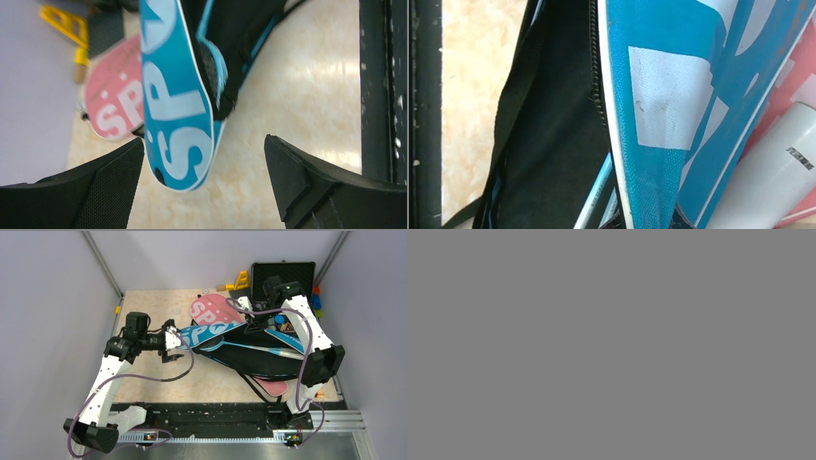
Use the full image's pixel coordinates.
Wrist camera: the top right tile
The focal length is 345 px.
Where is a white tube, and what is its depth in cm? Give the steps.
Location: (780, 177)
Endpoints: (746, 156), (795, 205)
Size in pixels = √((795 − 746)² + (205 − 156)²) = 69 px
Actual size ≈ 5.9 cm
Depth = focal length × actual size / size in pixels = 345 × 5.9 / 69 = 29.5 cm
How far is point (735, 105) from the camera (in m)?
0.16
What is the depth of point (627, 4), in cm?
9.2
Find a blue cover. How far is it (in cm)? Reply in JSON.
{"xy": [675, 112], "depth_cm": 9.8}
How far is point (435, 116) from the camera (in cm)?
37.0
